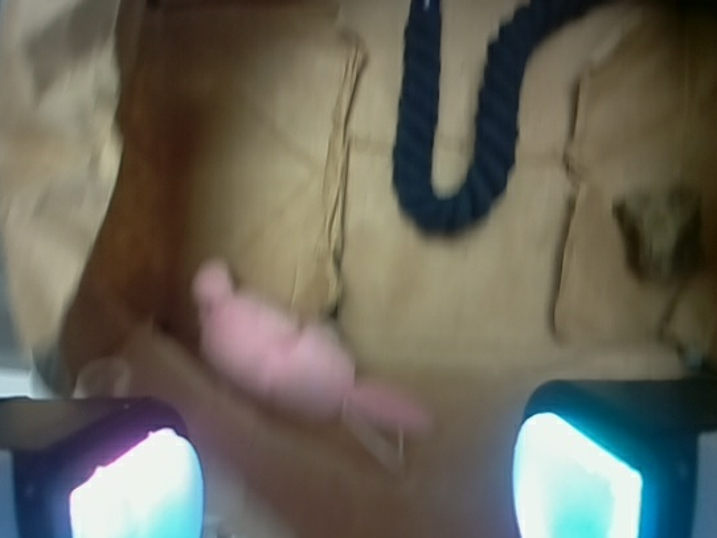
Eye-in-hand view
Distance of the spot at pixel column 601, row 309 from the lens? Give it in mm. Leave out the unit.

201

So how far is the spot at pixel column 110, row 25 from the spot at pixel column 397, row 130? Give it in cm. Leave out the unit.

12.2

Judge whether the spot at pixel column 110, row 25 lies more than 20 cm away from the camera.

No.

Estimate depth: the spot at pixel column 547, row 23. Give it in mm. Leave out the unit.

179

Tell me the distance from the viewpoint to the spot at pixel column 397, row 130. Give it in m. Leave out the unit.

0.195

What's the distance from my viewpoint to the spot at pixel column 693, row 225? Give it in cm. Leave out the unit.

17.4

